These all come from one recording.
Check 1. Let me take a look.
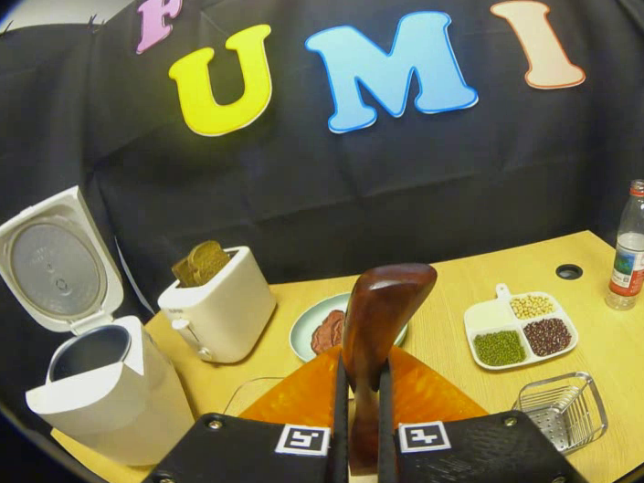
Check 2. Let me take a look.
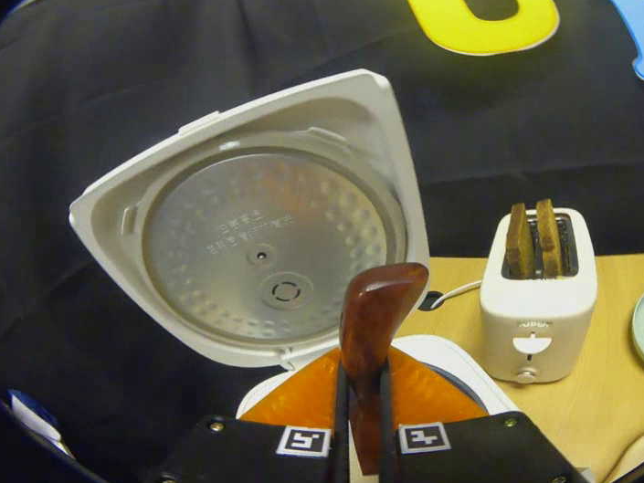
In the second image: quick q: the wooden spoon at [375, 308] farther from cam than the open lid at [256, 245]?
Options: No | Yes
No

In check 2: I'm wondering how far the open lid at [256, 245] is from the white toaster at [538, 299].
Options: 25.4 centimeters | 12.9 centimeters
25.4 centimeters

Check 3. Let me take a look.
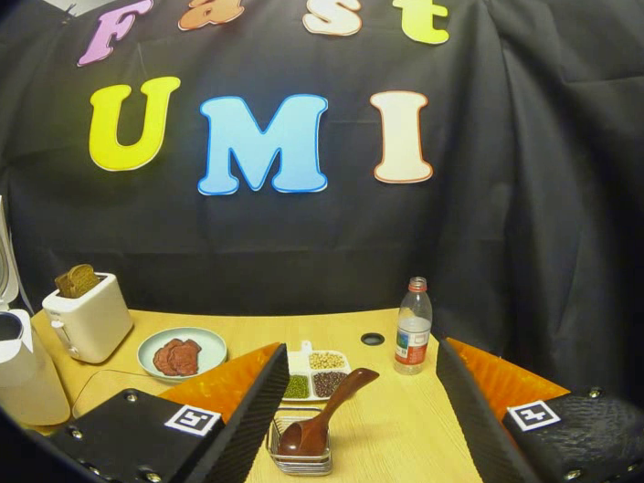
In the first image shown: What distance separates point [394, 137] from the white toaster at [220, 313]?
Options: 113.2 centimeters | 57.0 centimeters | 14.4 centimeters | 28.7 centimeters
57.0 centimeters

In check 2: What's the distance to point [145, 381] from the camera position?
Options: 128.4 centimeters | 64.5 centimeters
64.5 centimeters

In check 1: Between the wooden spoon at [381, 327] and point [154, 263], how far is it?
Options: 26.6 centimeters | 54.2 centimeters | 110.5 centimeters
110.5 centimeters

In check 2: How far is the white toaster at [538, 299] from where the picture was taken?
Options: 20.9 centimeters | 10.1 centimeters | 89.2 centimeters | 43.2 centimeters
20.9 centimeters

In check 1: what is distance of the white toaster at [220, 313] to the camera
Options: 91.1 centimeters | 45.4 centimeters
45.4 centimeters

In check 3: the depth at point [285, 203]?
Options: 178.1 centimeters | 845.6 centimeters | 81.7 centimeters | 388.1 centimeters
81.7 centimeters

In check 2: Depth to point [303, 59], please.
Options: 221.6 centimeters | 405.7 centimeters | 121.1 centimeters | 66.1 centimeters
66.1 centimeters

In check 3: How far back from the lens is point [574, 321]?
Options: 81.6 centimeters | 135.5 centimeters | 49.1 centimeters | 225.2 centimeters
49.1 centimeters

